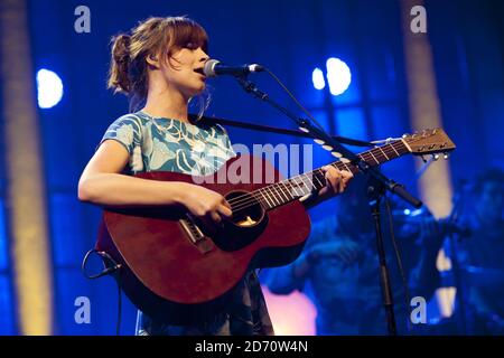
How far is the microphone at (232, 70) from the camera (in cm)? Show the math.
Opposite edges: (201, 69), (264, 69)
Actual span parallel to the image plane: about 22.5 cm
Span in pixels = 264 - 201 = 63 px
Focal length: about 1330 px
Depth = focal length * actual span / span in pixels = 1330 * 22.5 / 63 = 475.0 cm
